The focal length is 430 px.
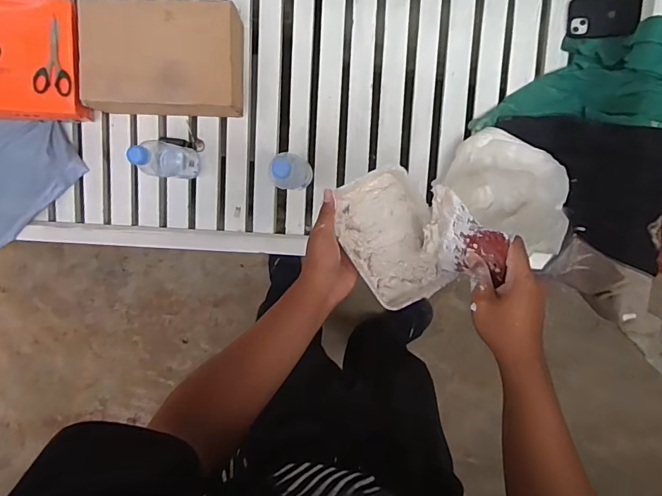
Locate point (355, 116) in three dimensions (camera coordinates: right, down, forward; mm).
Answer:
(54, -289, 951)

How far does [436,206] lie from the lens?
0.507m

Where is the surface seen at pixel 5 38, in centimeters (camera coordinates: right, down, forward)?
(-64.8, -41.8, 86.3)

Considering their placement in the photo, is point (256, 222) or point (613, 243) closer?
point (613, 243)

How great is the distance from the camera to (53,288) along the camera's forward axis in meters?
1.597

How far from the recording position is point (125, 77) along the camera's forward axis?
2.915 feet

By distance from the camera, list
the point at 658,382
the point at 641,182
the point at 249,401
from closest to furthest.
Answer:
the point at 249,401 < the point at 641,182 < the point at 658,382

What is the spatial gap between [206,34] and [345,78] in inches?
11.64

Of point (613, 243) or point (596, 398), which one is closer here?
point (613, 243)

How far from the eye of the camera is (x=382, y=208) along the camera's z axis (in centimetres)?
56.5

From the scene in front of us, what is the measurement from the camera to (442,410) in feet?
4.884

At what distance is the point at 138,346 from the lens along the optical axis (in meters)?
1.476

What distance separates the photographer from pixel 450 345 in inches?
57.34

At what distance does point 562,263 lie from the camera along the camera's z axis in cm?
93.0

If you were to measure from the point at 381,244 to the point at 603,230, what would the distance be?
1.821ft

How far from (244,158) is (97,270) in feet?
2.669

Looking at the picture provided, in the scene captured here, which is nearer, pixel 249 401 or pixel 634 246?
pixel 249 401

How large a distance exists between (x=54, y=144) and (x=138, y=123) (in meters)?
0.193

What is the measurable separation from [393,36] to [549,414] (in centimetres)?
80.0

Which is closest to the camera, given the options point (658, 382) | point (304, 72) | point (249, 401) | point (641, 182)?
point (249, 401)

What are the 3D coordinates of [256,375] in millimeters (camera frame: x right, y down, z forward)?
(-85, 145, 490)

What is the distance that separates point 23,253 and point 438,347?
1.492m

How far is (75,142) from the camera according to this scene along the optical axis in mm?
1005
